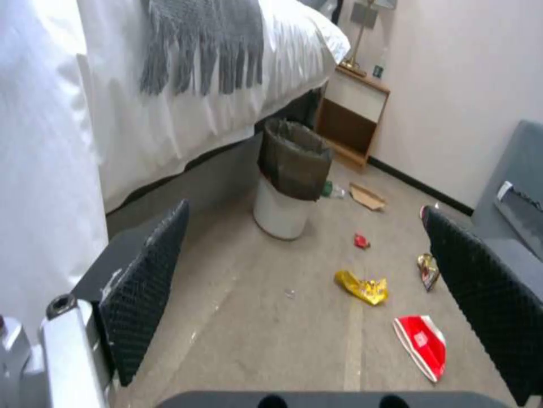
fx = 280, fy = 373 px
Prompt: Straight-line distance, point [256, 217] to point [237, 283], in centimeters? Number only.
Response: 27.3

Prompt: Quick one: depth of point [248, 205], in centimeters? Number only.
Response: 104.8

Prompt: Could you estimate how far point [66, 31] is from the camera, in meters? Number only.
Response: 0.269

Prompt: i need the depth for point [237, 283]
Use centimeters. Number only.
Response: 73.7

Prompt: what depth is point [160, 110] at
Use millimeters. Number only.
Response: 449

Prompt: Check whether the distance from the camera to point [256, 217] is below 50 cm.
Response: no

